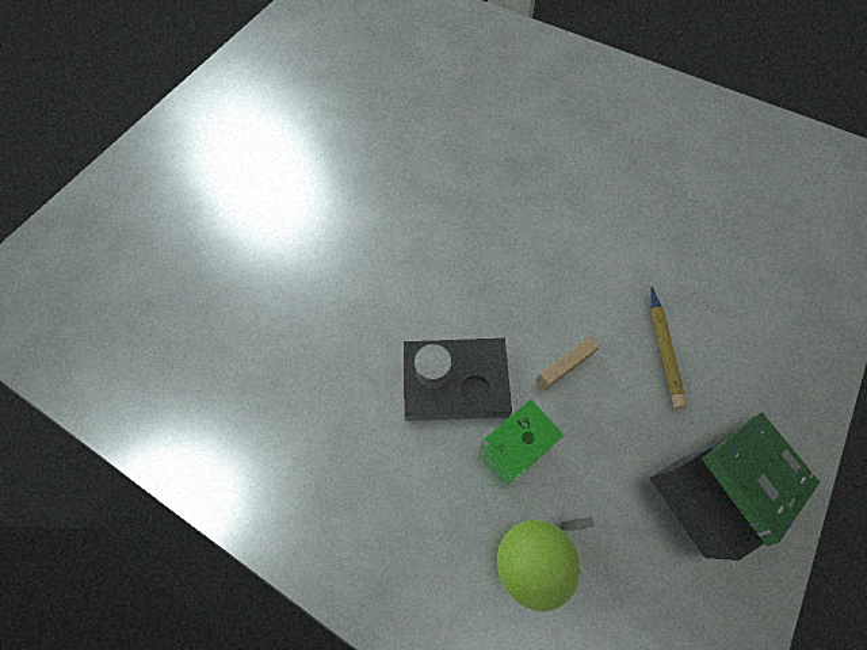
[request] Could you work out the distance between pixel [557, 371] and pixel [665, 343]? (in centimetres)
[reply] 13
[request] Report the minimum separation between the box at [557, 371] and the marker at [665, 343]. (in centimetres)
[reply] 7
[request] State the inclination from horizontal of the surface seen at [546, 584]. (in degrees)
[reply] 22
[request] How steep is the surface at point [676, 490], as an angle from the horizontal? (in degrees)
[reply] 90
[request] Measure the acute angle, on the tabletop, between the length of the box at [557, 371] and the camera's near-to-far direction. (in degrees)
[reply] 57
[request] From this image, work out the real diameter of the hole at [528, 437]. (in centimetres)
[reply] 1
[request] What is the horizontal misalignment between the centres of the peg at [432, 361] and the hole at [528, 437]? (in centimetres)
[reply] 11
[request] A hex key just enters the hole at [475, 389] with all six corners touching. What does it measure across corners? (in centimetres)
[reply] 3
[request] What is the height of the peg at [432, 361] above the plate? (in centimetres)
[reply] 3
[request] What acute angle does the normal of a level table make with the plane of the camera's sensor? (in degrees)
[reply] 66
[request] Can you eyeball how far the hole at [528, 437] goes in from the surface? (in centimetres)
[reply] 1
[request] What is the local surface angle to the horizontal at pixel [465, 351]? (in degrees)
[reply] 0
